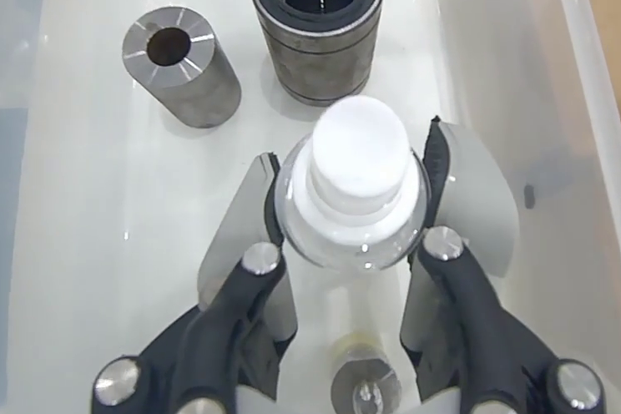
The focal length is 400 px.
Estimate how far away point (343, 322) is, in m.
0.19
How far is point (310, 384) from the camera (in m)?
0.18
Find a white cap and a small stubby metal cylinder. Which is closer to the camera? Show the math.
White cap: at (355, 185), depth ~ 7.8 cm
Small stubby metal cylinder: at (174, 57), depth ~ 17.1 cm
Comparison: 7.8 < 17.1
Closer: white cap
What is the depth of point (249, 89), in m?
0.21
